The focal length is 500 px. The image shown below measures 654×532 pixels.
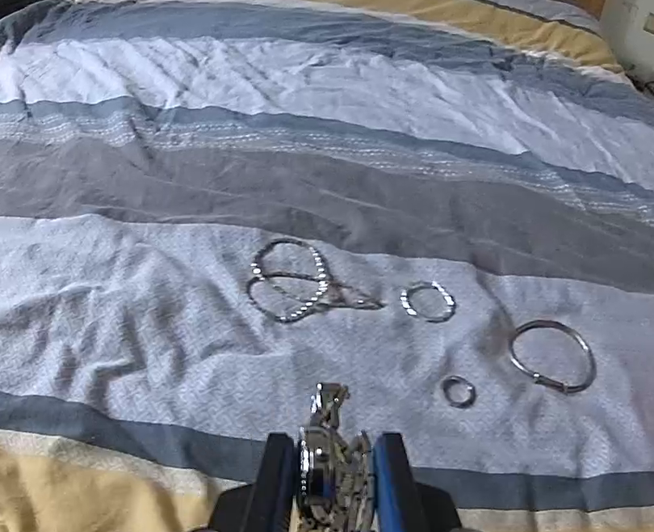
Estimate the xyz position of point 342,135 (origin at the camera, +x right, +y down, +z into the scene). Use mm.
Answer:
(18, -151, 562)

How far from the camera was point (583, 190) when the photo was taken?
545 millimetres

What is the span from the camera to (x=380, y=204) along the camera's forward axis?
45.0 centimetres

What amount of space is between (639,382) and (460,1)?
4.111 ft

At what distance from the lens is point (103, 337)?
0.295 metres

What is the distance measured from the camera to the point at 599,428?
285 millimetres

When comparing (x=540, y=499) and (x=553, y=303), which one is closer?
(x=540, y=499)

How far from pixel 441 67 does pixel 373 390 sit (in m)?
0.728

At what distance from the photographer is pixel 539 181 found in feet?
1.779

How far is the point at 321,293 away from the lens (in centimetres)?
35.2

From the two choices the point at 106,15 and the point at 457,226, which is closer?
the point at 457,226

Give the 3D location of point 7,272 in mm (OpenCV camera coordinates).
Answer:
(-249, -1, 330)

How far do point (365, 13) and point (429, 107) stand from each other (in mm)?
604

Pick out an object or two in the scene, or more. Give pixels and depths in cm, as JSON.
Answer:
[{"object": "metal link watch", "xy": [331, 477], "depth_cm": 10.3}]

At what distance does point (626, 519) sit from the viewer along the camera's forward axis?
233 mm

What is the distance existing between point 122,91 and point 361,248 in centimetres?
43.3

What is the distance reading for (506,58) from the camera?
3.350ft
